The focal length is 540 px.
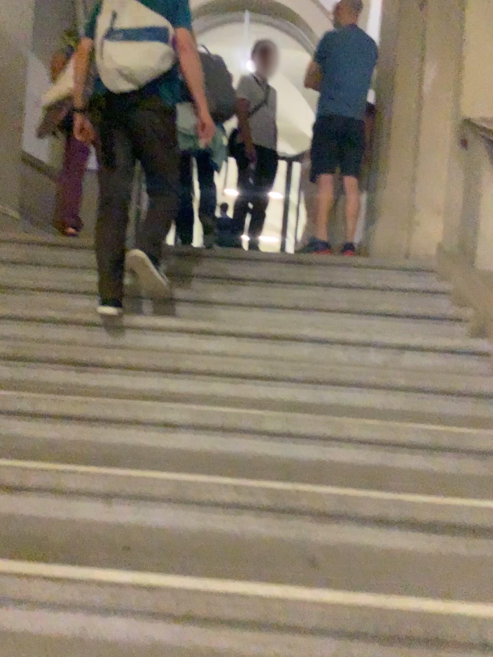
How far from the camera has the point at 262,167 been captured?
4.28 metres

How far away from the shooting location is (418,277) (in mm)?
3428

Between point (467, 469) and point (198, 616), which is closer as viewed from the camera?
point (198, 616)

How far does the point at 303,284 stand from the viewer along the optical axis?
3254 mm

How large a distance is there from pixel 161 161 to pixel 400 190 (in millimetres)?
1978

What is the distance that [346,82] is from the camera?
11.4 ft

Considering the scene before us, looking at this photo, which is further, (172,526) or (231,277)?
(231,277)

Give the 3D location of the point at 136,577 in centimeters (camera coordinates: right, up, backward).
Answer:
(-28, -65, -138)

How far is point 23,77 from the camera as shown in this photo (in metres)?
4.32

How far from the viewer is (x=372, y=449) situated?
1.98 meters

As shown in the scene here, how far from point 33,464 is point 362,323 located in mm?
1737

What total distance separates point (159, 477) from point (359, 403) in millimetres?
920

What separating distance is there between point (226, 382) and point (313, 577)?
3.20 ft

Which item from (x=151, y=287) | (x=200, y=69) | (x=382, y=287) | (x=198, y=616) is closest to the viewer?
(x=198, y=616)

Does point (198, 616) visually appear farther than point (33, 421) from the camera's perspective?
No

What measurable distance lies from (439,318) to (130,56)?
2.00 meters

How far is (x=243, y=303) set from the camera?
9.90 ft

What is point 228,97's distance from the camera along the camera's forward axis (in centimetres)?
366

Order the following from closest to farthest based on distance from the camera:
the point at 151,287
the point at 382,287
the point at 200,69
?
1. the point at 151,287
2. the point at 382,287
3. the point at 200,69

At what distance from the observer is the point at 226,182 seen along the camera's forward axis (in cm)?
385

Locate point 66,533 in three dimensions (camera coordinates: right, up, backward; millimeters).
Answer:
(-520, -619, -1580)

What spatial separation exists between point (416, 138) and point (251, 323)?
1828mm

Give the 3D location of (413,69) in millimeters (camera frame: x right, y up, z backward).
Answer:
(1154, 1732, -3729)
